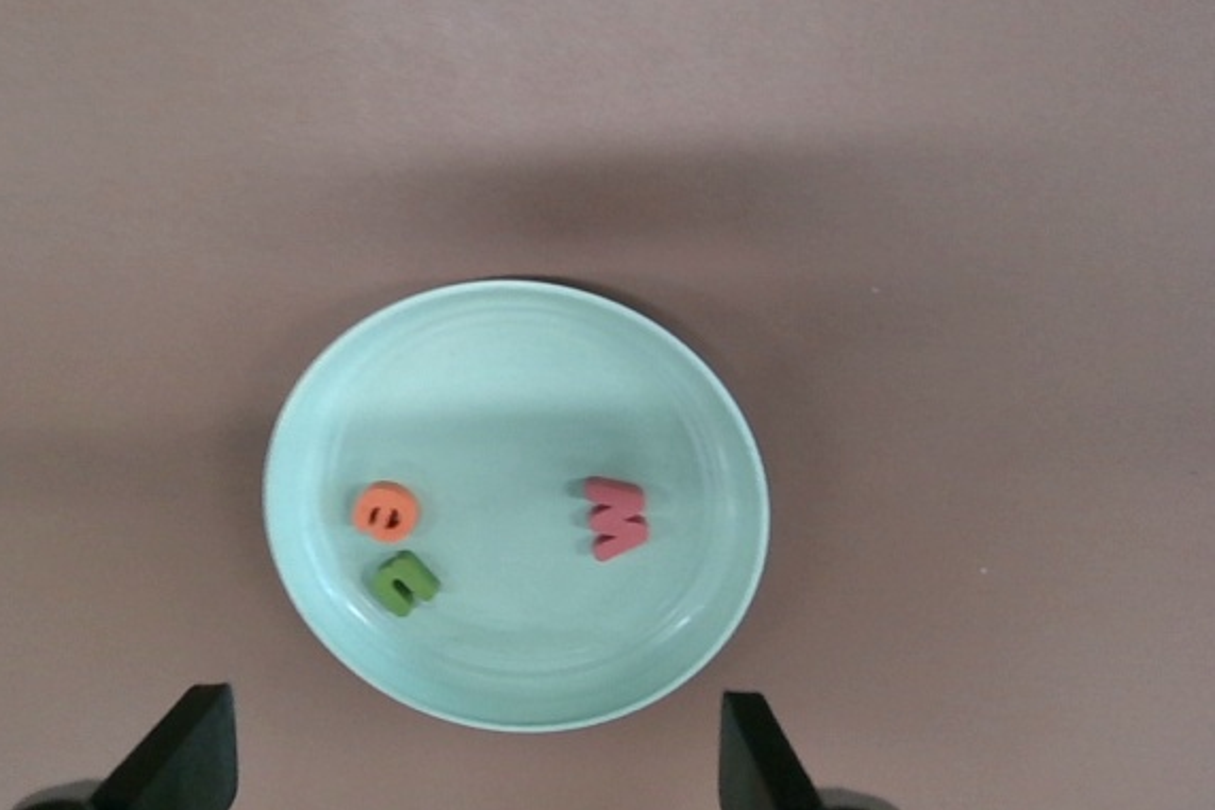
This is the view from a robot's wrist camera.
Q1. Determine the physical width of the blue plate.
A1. 7.7 in

